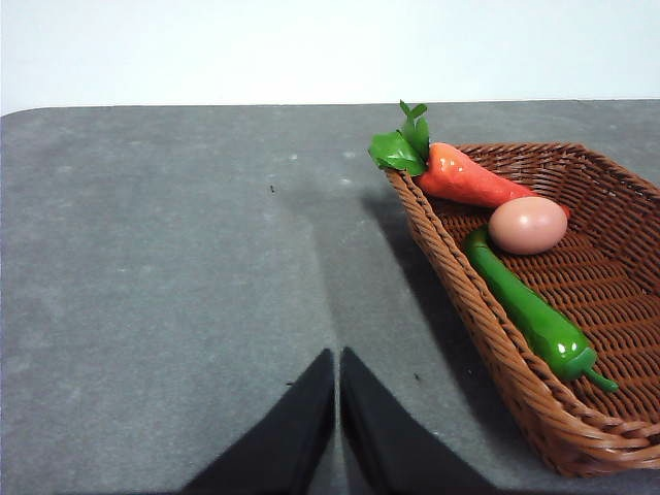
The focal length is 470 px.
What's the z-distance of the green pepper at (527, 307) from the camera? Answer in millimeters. 265 millimeters
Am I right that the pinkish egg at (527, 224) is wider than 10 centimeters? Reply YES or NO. NO
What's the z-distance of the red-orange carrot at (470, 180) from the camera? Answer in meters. 0.375 meters
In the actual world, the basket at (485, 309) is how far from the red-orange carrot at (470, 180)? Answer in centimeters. 17.3 centimeters
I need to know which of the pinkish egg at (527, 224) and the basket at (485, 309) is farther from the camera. the pinkish egg
